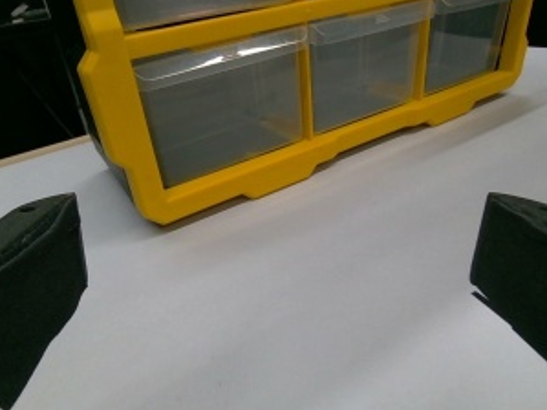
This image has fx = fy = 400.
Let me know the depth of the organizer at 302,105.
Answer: 11.2 in
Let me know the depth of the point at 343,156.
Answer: 13.1 in
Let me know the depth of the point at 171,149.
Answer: 9.5 in
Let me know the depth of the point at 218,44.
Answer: 9.0 in
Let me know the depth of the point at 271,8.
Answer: 9.5 in
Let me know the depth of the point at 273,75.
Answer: 10.4 in
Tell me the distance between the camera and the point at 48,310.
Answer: 2.9 in
